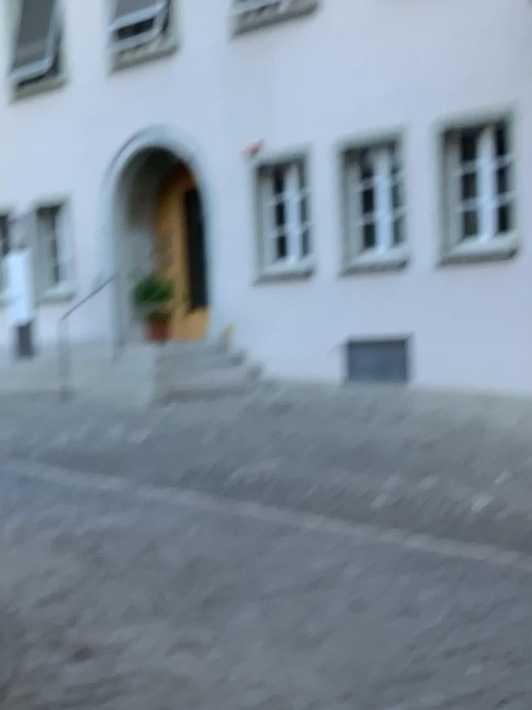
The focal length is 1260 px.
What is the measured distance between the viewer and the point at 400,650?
14.7 feet

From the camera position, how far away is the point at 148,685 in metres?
3.98

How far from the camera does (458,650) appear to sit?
14.8 feet

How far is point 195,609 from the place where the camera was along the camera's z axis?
4.92 metres
